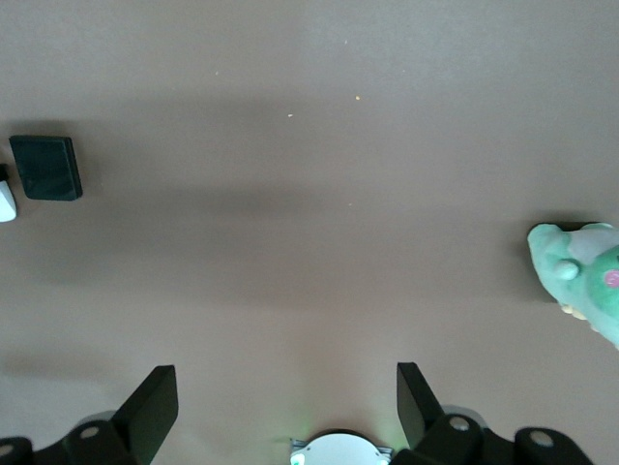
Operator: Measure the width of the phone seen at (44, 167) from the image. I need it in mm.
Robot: 78 mm
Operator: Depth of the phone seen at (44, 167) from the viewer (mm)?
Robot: 482 mm
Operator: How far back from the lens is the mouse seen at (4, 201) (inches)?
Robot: 20 in
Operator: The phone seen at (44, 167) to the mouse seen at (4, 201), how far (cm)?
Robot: 9 cm
